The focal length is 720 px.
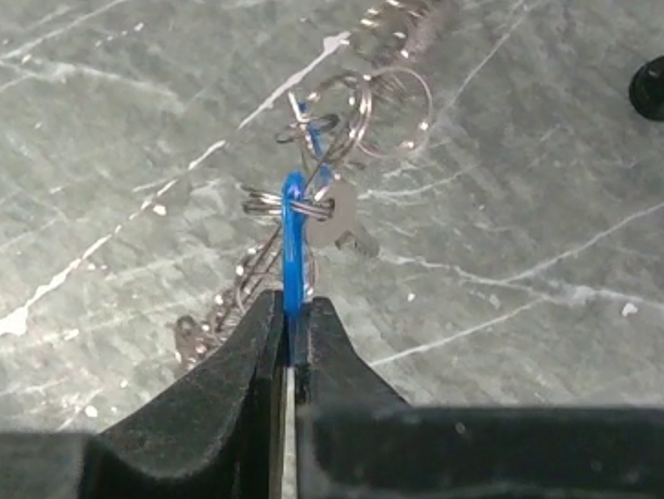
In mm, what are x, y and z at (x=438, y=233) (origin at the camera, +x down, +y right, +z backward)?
(-11, 70, -478)

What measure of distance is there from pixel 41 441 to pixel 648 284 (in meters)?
0.49

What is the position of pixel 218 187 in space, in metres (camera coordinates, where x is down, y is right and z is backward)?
(-0.042, -0.077, -0.486)

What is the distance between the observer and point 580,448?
0.03m

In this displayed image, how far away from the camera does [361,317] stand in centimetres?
47.8

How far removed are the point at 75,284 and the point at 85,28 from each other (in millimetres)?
179

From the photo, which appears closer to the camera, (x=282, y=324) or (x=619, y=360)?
(x=282, y=324)

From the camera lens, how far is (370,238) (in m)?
0.48

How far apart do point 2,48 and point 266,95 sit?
19.1cm

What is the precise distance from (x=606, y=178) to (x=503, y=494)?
1.570ft

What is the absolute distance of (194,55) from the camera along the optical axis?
0.49 m

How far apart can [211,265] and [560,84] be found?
0.866 ft

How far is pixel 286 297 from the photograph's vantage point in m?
0.14

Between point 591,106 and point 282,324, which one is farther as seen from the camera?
point 591,106

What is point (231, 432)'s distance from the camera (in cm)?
7.5

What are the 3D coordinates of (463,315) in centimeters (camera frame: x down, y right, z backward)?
(4.3, 8.6, -47.6)

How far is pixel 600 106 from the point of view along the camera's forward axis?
476 mm

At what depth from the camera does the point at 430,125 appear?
48.1cm

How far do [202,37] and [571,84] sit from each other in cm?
25.3

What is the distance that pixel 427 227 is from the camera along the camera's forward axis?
0.48 m
